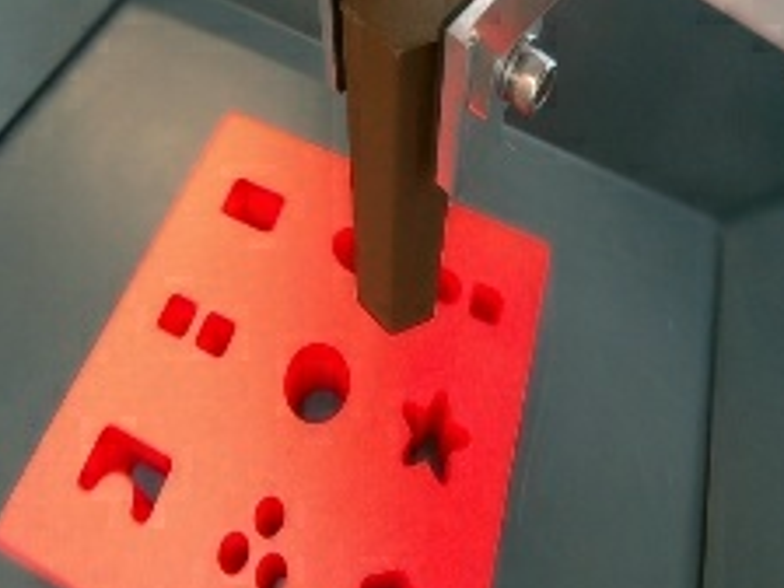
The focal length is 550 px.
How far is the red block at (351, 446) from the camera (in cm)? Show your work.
True size ≈ 22.7 cm
Edge pixels: (100, 341), (503, 510)
Size in the image = √((503 - 100)² + (510 - 341)²) = 437 px
Distance = focal length × true size / size in the image = 550 × 22.7 / 437 = 28.6 cm
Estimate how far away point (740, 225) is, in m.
0.400
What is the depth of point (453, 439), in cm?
30.1
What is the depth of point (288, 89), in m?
0.462
